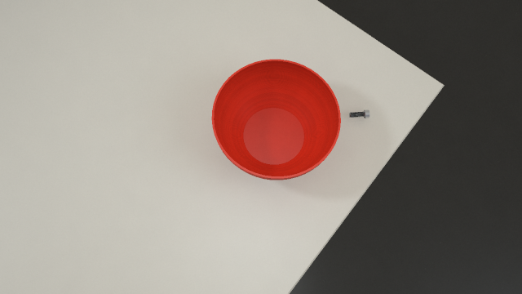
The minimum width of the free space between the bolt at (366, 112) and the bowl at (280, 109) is 5.0cm.
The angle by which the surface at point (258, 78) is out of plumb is 26°.
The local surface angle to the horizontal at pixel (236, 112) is 53°.
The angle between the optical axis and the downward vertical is 20°.
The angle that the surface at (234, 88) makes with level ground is 69°.
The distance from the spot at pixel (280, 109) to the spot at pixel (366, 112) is 12.6cm.
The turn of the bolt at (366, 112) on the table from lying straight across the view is 4°.
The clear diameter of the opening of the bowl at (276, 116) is 16.8cm.
